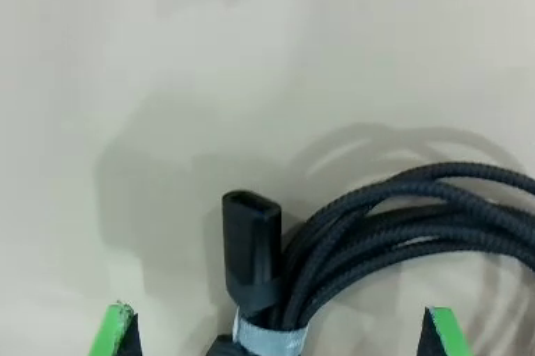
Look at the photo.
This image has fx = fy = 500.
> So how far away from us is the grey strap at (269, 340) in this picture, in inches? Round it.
Around 6in.
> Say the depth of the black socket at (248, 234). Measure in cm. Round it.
13cm, roughly.
